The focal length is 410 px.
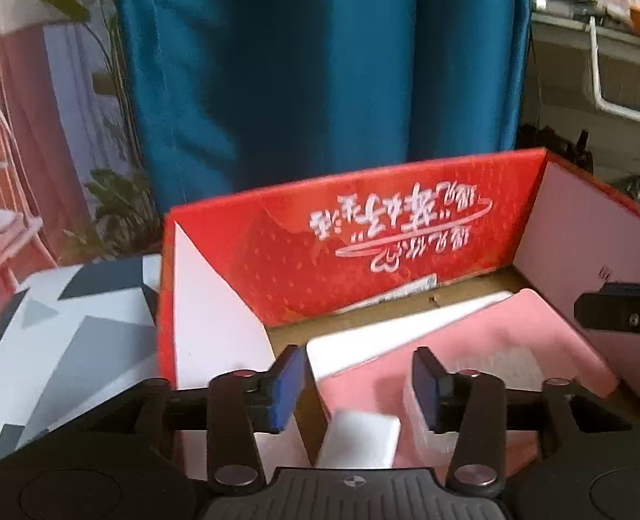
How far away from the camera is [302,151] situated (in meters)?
0.367

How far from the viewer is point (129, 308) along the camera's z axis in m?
0.372

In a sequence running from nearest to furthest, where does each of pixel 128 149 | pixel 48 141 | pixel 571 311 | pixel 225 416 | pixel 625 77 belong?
pixel 225 416, pixel 571 311, pixel 625 77, pixel 48 141, pixel 128 149

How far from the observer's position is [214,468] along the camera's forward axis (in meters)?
0.064

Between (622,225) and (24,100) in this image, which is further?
(24,100)

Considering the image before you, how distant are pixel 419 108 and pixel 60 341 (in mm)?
422

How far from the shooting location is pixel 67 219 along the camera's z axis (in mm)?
721

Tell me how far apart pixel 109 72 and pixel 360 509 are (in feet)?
2.951

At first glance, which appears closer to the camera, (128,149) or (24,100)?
(24,100)

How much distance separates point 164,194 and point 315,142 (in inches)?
6.16

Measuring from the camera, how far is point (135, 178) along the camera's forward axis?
85.4 cm

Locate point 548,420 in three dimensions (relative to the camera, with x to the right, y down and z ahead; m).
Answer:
(0.049, 0.036, 0.074)

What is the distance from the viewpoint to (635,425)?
0.194ft

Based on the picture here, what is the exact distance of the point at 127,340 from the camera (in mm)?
338

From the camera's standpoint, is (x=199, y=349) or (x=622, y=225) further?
(x=622, y=225)

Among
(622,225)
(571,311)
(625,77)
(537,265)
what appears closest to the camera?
(622,225)

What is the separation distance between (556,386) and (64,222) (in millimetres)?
865

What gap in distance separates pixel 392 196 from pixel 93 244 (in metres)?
0.751

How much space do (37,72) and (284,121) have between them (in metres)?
0.584

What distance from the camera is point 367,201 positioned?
282 mm

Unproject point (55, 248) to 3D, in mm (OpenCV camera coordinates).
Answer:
(-544, -23, 707)

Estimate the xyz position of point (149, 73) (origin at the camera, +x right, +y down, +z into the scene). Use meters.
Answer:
(-0.143, -0.151, 0.290)

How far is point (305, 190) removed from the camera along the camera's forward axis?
265 millimetres
